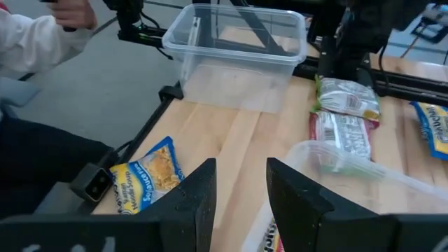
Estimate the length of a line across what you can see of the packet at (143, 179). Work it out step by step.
True size: about 10.3 cm
Endpoints: (115, 195), (176, 161)
Apparent size = sqrt((176 - 115)^2 + (195 - 161)^2) = 70 px
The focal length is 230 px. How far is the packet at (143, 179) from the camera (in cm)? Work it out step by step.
Distance = focal length * true size / apparent size = 230 * 10.3 / 70 = 33.8 cm
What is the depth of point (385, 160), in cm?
42.0
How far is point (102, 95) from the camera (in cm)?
169.2
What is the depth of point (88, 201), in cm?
35.1
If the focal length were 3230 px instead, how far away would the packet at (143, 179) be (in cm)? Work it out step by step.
Distance = focal length * true size / apparent size = 3230 * 10.3 / 70 = 475.3 cm
